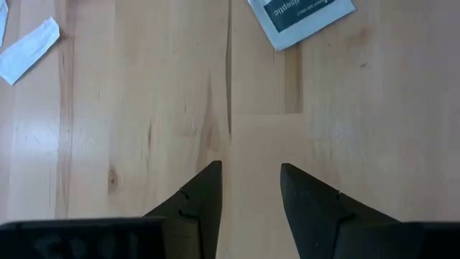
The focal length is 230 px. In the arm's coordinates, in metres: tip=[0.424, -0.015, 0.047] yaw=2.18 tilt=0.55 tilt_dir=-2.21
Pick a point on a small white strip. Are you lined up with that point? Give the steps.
Small white strip: pixel (29, 50)
Spot straight below the gripper: (259, 171)
Error right in the picture ~ -0.175 m
Error up in the picture ~ 0.094 m
Picture right, in the arm's axes = (cos(yaw), sin(yaw)) = (cos(2.18), sin(2.18)) = (-0.572, 0.820)
Picture up, in the arm's axes = (-sin(yaw), cos(yaw)) = (-0.820, -0.572)
Move = error right * picture right + error up * picture up = -0.175 * (-0.572, 0.820) + 0.094 * (-0.820, -0.572) = (0.023, -0.197) m
Target = tip + move = (0.424, -0.015) + (0.023, -0.197) = (0.447, -0.212) m
Distance to move = sqrt(0.023**2 + (-0.197)**2) = 0.198 m
Lined up (within 0.02 m)? 0.198 >= 0.02, so no
